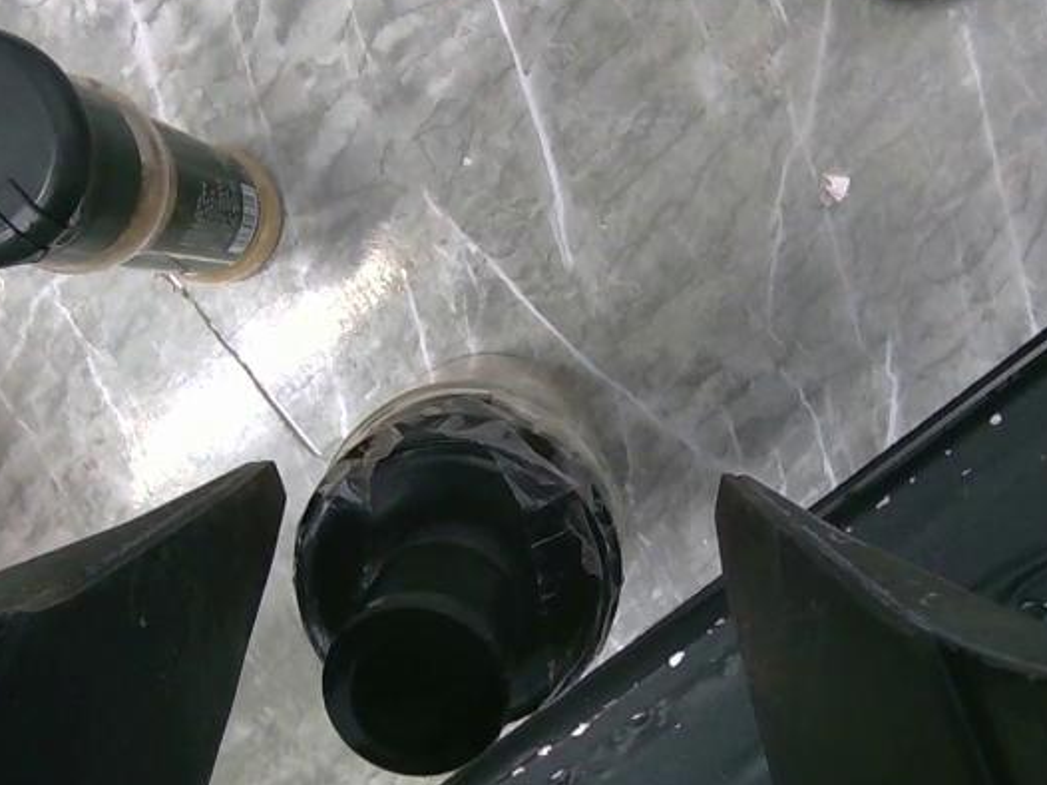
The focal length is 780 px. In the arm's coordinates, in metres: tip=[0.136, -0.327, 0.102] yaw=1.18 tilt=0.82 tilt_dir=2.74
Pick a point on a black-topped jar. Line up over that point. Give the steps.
Black-topped jar: pixel (452, 588)
Going straight down, the gripper lands at: (497, 486)
Offset right in the image ≈ -0.004 m
Offset up in the image ≈ -0.006 m
Image right, in the arm's axes = (cos(yaw), sin(yaw)) = (cos(1.18), sin(1.18)) = (0.381, 0.925)
Image up, in the arm's axes = (-sin(yaw), cos(yaw)) = (-0.925, 0.381)
Move = offset right · image right + offset up · image up = -0.004 · (0.381, 0.925) + (-0.006) · (-0.925, 0.381) = (0.004, -0.006) m
New position = tip + move = (0.136, -0.327) + (0.004, -0.006) = (0.140, -0.333) m
Distance to move = √(0.004² + (-0.006)²) = 0.007 m
Lined up before the move (within 0.02 m)? 0.007 < 0.02, so yes
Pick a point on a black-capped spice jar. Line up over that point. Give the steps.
Black-capped spice jar: pixel (78, 154)
Going straight down, the gripper lands at: (497, 486)
Offset right in the image ≈ -0.072 m
Offset up in the image ≈ 0.059 m
Image right, in the arm's axes = (cos(yaw), sin(yaw)) = (cos(1.18), sin(1.18)) = (0.381, 0.925)
Image up, in the arm's axes = (-sin(yaw), cos(yaw)) = (-0.925, 0.381)
Move = offset right · image right + offset up · image up = -0.072 · (0.381, 0.925) + 0.059 · (-0.925, 0.381) = (-0.082, -0.044) m
New position = tip + move = (0.136, -0.327) + (-0.082, -0.044) = (0.054, -0.371) m
Distance to move = √((-0.082)² + (-0.044)²) = 0.093 m
Lined up before the move (within 0.02 m)? 0.093 ≥ 0.02, so no
